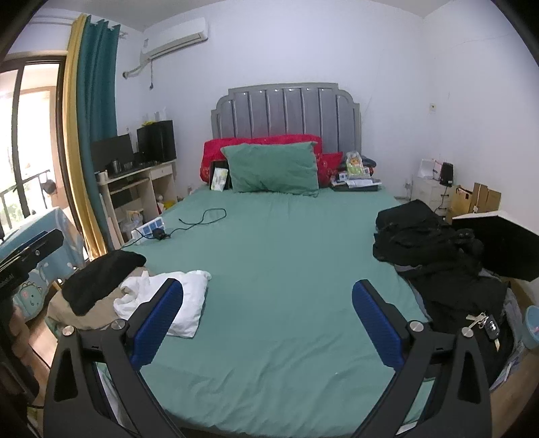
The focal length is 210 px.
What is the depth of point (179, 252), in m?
0.74
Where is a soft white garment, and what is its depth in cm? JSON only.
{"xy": [143, 288], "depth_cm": 50.9}
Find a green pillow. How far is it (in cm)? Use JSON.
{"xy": [270, 167], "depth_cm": 129.7}
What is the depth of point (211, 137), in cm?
189.5
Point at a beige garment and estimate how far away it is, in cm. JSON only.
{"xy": [101, 314], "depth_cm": 37.9}
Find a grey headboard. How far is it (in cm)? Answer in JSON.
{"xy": [322, 110], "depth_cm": 161.8}
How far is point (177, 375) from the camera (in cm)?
31.0
